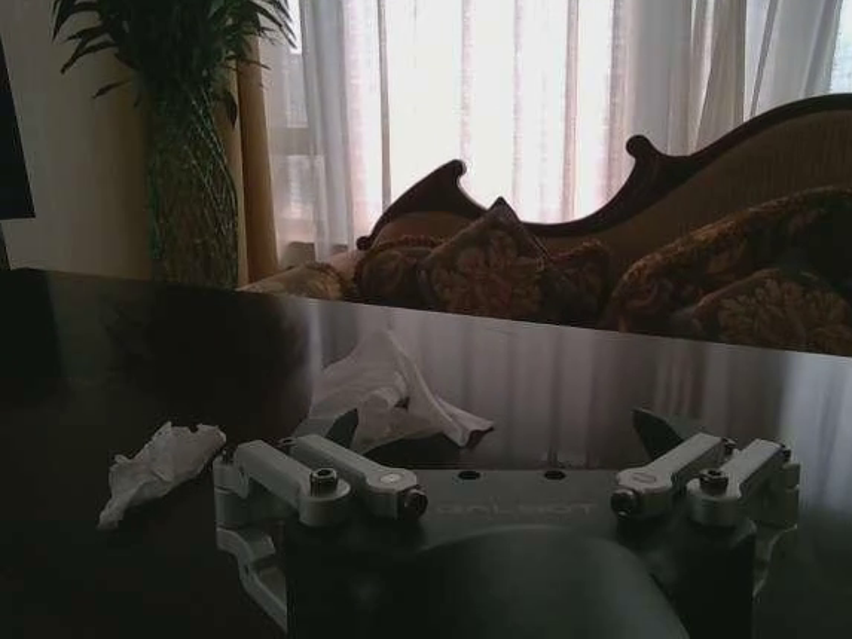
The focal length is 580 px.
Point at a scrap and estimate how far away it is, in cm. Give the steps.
Pixel: (156, 465)
Edges: (141, 450), (169, 492)
Apparent size = √((169 - 141)² + (492 - 450)²) = 50 px
Real size ≈ 2.4 cm
Distance from the camera = focal length × real size / apparent size = 580 × 2.4 / 50 = 27.8 cm
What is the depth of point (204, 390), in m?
0.385
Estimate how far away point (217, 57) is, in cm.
192.9
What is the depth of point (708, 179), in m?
1.555
